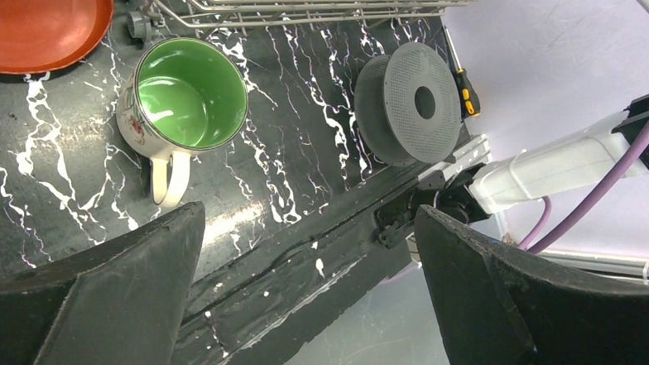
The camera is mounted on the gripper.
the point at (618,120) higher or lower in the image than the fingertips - higher
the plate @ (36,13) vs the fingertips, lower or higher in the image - higher
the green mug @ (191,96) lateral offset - left: 138 millimetres
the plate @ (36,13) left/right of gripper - left
